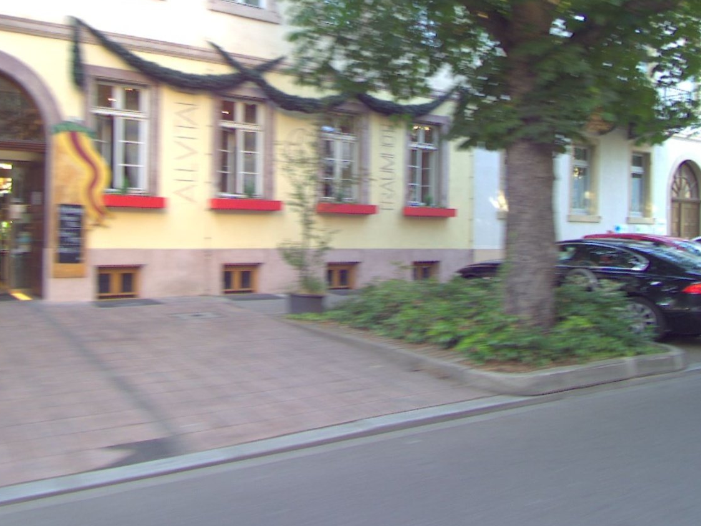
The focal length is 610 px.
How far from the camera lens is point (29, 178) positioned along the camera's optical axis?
33.9 feet

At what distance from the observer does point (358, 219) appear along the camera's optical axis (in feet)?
43.9

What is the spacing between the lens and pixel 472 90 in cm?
760

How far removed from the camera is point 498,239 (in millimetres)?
7345

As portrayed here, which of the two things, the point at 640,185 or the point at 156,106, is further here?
the point at 640,185

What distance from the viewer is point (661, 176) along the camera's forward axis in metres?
20.9

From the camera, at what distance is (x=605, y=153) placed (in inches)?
745

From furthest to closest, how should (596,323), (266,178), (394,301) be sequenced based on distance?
(266,178) → (394,301) → (596,323)

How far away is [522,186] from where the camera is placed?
7082mm

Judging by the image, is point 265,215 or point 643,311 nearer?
point 643,311

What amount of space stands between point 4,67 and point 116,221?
292 centimetres

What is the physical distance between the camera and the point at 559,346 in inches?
281

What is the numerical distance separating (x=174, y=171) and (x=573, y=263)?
6.60 metres

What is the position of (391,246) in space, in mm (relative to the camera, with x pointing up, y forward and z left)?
(378, 13998, -891)

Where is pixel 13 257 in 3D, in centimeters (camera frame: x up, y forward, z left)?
(8, 1066, 623)

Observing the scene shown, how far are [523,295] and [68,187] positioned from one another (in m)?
7.07

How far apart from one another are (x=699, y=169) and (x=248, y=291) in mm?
17693

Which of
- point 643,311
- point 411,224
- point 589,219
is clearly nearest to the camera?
point 643,311

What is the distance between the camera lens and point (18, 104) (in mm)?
10683

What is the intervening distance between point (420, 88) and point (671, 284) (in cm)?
430

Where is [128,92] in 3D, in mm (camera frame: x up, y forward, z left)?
(2998, 10687, 4054)

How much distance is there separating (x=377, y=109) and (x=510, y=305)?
7382 millimetres

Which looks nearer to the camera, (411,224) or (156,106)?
(156,106)
